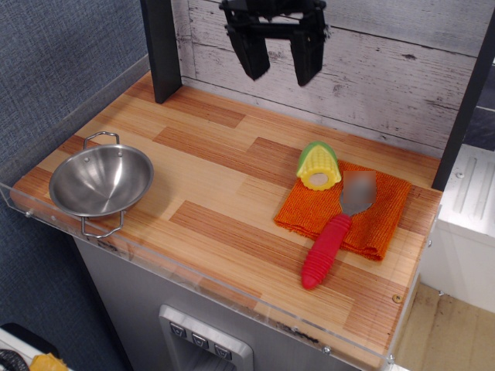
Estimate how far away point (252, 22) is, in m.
0.41
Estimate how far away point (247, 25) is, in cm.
40.4
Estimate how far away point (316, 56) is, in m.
0.40
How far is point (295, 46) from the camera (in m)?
0.37
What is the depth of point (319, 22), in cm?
35.9
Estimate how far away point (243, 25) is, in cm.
40.7
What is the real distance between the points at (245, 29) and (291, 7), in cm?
5.6
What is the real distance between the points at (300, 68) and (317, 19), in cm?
4.3
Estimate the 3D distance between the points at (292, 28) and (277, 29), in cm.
1.4
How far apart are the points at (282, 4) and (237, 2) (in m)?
0.05
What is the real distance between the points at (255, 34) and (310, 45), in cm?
5.6
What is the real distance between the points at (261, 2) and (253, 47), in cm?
5.6
